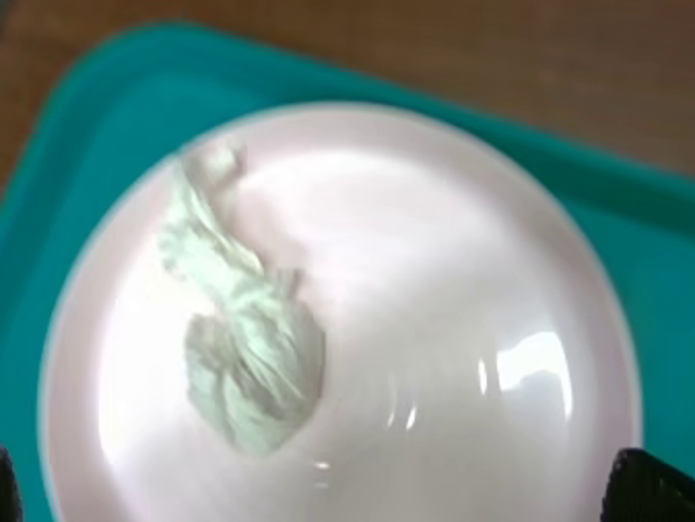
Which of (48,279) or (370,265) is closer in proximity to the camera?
(370,265)

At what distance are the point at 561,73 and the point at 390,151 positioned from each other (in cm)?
7.0

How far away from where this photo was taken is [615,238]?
22.2 cm

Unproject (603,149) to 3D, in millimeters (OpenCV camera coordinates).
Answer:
(87, -38, 231)

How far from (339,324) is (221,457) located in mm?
60

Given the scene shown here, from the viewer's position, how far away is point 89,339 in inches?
9.09

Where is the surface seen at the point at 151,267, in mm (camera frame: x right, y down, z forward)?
(-69, 2, 233)

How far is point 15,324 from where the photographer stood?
0.826ft

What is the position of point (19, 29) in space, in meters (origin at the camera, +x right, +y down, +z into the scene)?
(-0.143, -0.101, 0.279)

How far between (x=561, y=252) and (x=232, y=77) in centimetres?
13.6

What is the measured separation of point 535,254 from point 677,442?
7.1 cm

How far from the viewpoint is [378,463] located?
0.715 feet

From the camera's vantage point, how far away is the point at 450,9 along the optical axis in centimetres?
24.9

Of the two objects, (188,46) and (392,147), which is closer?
(392,147)

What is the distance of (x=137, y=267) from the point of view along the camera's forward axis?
0.232m

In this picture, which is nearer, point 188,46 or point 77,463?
point 77,463

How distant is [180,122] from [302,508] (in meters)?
0.147

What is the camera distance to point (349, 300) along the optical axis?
0.745 feet

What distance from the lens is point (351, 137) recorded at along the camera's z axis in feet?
0.731

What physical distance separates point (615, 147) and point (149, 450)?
19.0 cm

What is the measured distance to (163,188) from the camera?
0.228 metres
